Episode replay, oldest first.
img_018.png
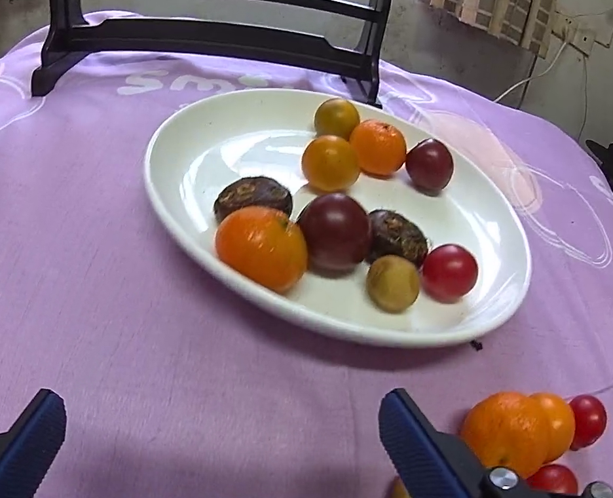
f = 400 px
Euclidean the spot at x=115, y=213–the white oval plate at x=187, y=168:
5.7 cm
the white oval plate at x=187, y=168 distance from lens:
25.0 cm
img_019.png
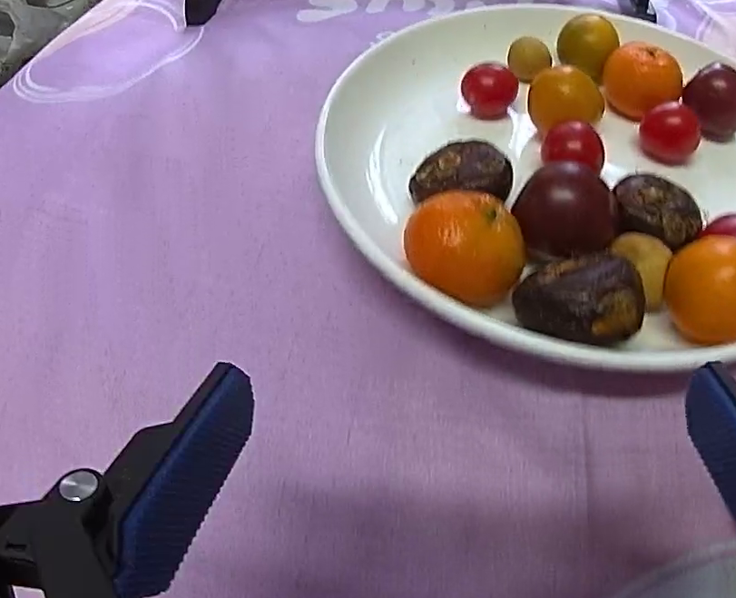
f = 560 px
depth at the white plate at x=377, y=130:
26.3 cm
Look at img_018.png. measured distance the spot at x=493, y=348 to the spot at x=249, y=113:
24.3 cm
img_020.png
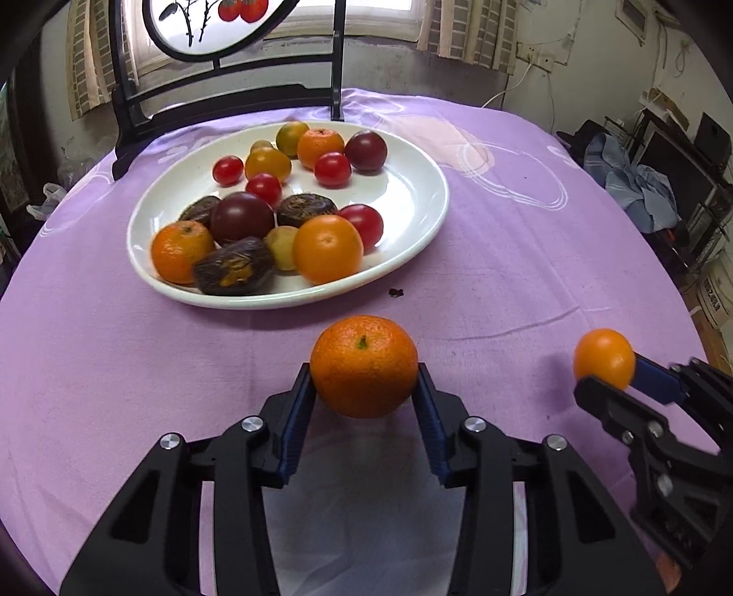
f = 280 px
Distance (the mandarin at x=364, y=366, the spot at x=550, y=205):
28.8 cm
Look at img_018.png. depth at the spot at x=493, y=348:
21.9 cm
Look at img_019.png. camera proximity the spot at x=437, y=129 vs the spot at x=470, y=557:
the spot at x=470, y=557
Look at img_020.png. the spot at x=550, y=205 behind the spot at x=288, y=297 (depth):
12.8 cm
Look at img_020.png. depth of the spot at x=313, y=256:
13.2 cm
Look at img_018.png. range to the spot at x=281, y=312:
15.7 cm
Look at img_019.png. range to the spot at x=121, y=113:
30.2 cm
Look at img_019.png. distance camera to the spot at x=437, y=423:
18.6 cm
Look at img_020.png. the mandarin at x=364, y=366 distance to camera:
9.8 cm
